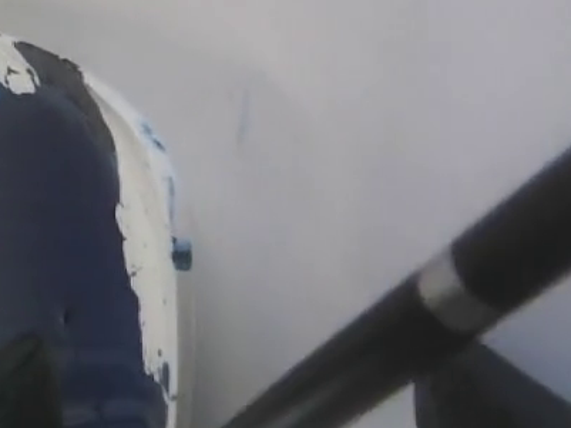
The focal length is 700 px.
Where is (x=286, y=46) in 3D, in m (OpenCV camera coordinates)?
(0.000, -0.040, 0.166)

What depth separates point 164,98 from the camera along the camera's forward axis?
0.656 ft

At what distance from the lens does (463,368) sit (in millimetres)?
98

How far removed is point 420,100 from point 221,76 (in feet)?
0.205

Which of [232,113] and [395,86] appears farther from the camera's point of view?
[232,113]

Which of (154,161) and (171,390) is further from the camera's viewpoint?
(171,390)

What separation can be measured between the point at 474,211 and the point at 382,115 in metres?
0.029

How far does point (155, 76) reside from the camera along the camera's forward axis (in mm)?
204

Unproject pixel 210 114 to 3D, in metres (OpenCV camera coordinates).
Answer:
(-0.020, -0.027, 0.185)

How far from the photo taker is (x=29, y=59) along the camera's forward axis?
227 millimetres

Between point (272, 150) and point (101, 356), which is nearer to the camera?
point (272, 150)

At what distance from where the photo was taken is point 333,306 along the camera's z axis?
152 mm

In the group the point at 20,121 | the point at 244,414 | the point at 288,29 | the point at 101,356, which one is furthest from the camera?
the point at 20,121

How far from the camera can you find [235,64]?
0.178 metres

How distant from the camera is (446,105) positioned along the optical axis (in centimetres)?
13.5

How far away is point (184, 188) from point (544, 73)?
0.100 meters

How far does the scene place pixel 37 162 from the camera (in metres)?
0.245

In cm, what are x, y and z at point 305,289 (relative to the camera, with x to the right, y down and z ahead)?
(0.4, 1.7, 15.8)

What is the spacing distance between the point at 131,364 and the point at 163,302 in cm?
3.0

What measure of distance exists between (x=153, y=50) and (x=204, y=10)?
25mm

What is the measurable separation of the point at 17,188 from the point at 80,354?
16.8 centimetres

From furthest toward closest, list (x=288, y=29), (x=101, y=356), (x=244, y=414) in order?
(x=101, y=356) > (x=288, y=29) > (x=244, y=414)

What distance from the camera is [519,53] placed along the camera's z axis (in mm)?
126
